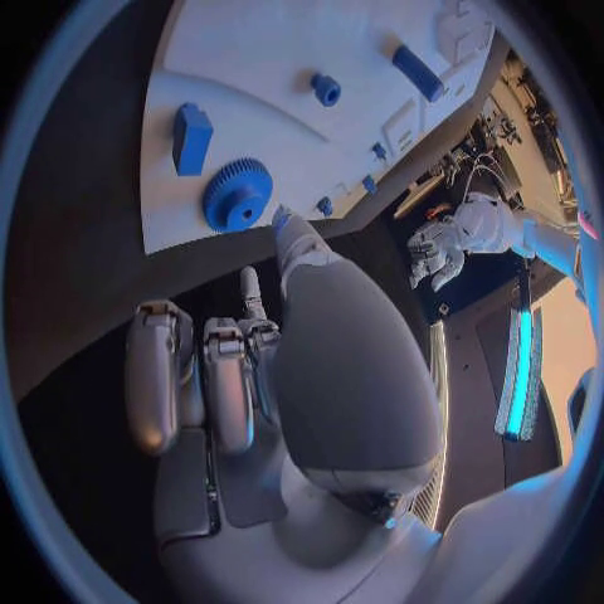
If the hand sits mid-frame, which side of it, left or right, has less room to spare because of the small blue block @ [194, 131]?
left
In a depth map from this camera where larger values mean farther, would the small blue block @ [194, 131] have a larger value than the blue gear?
no
